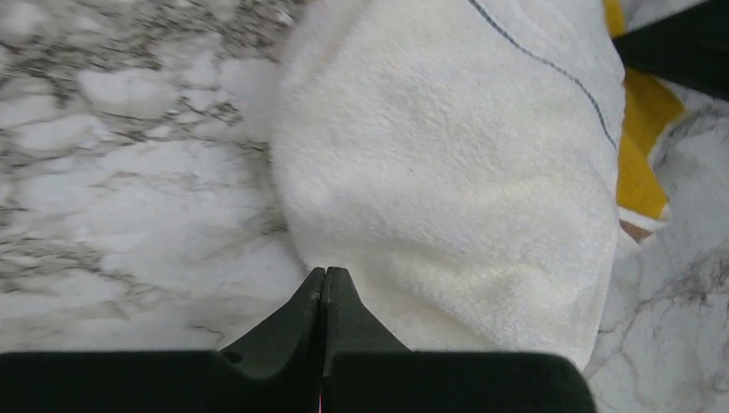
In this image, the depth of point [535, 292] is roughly 0.179 m.
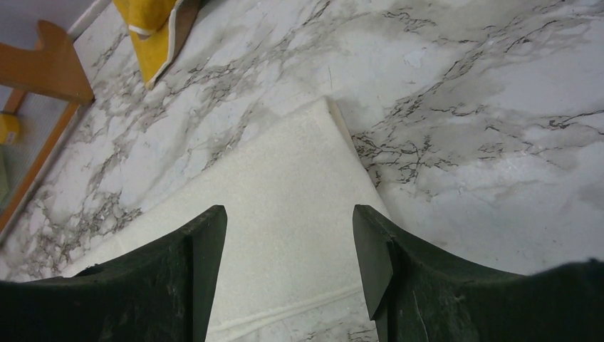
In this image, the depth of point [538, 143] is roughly 0.186 m.
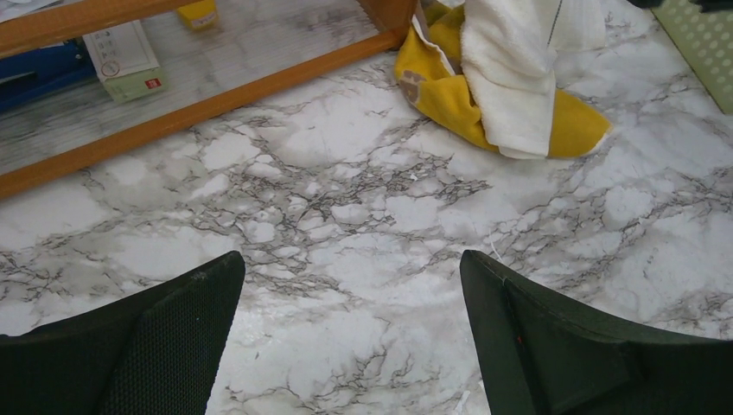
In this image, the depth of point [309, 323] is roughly 0.358 m.
